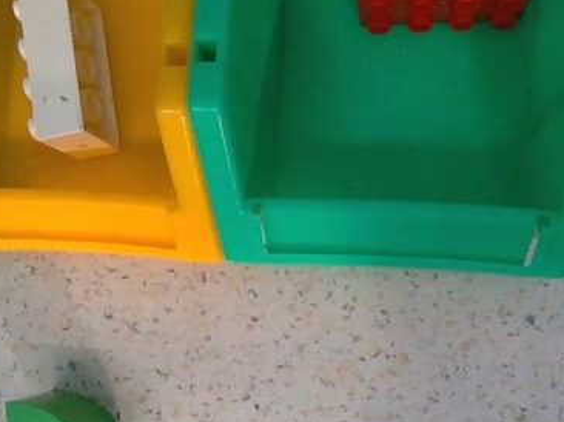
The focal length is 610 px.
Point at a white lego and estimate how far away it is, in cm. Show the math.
Location: (63, 42)
Edges: (29, 70), (106, 59)
Apparent size = sqrt((106 - 29)^2 + (70 - 59)^2) = 78 px
Physical size: about 3.1 cm
Depth = focal length * physical size / apparent size = 610 * 3.1 / 78 = 24.2 cm
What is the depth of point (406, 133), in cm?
23.9
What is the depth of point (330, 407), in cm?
24.1
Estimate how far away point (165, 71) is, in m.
0.173
